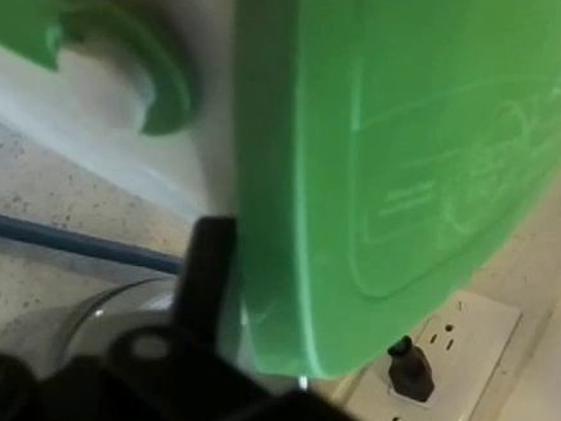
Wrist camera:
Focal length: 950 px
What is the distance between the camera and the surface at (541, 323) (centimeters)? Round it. I'd say 65cm.
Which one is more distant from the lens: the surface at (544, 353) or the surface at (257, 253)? The surface at (544, 353) lies farther out.
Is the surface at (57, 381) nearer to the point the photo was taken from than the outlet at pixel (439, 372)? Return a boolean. True
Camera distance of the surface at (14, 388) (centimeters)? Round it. About 11cm from the camera.
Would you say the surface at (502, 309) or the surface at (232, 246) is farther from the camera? Probably the surface at (502, 309).
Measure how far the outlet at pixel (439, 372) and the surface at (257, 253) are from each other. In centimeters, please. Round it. roughly 51cm
